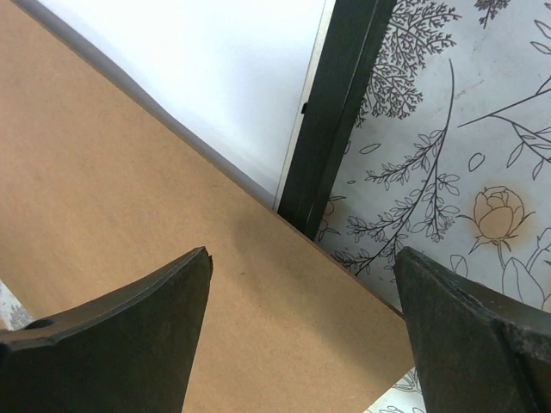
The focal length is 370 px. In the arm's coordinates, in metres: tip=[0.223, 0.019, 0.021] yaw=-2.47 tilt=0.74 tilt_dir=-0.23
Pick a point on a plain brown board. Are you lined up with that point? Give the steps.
Plain brown board: pixel (92, 195)
Spot straight below the gripper: (316, 246)
Offset right in the image ≈ -0.167 m
Offset up in the image ≈ 0.000 m
Image right, in the arm's axes = (cos(yaw), sin(yaw)) = (cos(-2.47), sin(-2.47)) = (-0.783, -0.622)
Image up, in the arm's axes = (-sin(yaw), cos(yaw)) = (0.622, -0.783)
Move = offset right × image right + offset up × image up = -0.167 × (-0.783, -0.622) + 0.000 × (0.622, -0.783) = (0.131, 0.104) m
New position = tip + move = (0.223, 0.019) + (0.131, 0.104) = (0.354, 0.123) m
Distance to move = √(0.131² + 0.104²) = 0.167 m
Lined up (within 0.02 m)? 0.167 ≥ 0.02, so no
